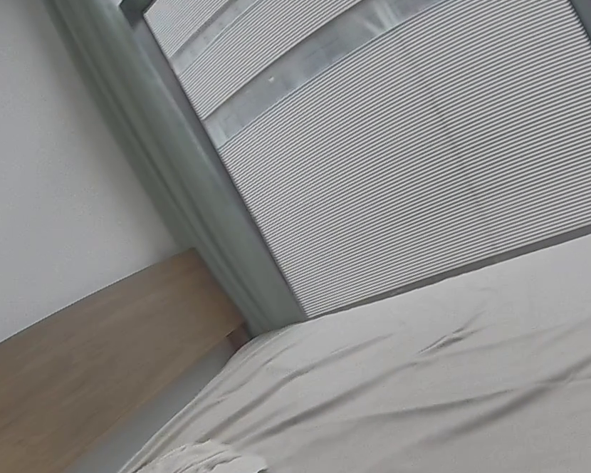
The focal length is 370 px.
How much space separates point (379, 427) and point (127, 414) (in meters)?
0.845

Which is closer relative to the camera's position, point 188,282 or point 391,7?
point 391,7

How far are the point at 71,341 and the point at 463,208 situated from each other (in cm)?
132.4

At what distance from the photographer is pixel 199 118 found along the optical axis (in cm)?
159.4

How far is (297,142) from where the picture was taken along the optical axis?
1425 millimetres

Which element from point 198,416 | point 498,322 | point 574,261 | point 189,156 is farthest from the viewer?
point 189,156

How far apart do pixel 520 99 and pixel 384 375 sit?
957 mm

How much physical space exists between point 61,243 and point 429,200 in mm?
1272

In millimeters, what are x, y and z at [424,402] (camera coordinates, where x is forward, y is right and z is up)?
(537, 213, -260)

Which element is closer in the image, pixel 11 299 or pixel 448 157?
pixel 11 299

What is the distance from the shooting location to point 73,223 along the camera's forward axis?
4.132 feet

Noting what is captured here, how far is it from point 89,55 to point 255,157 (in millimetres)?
881

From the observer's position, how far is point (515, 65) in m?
1.037

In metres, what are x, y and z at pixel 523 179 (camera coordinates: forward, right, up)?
(1.090, 0.718, 0.213)

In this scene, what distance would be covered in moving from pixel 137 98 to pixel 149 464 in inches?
52.60

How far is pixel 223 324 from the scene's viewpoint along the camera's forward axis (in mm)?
1474

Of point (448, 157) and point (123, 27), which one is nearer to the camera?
point (448, 157)

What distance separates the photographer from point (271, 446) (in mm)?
626

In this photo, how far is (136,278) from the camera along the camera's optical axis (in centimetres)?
128.8

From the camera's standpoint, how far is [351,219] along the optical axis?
1390 mm

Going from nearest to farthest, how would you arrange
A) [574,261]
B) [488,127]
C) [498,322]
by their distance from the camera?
[498,322]
[574,261]
[488,127]

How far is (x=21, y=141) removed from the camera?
1222 mm

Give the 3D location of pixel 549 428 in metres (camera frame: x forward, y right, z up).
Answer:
(0.348, 0.314, -0.214)
